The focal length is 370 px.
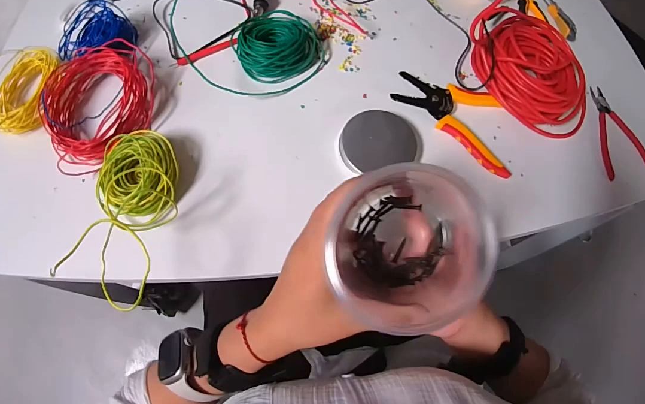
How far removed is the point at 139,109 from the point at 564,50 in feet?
1.876

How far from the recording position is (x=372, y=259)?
30.4 cm

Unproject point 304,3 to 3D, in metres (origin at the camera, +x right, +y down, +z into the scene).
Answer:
(-0.024, -0.278, 0.463)

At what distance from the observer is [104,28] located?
15.35 inches

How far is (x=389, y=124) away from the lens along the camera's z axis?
1.284 feet

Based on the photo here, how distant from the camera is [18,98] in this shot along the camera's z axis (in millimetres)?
398

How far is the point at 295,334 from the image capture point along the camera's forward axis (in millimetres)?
248

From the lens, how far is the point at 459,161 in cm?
38.1

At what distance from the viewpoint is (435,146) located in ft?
1.267

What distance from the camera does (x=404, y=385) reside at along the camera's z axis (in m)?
0.255

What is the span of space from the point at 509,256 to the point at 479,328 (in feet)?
2.548

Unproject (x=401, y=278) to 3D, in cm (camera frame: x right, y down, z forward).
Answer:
(6.6, 6.5, 30.2)

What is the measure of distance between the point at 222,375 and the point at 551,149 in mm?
436

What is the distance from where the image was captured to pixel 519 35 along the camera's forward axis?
0.401 metres

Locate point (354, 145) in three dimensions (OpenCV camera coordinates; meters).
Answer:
(0.034, -0.060, 0.385)

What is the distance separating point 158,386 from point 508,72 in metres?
0.509
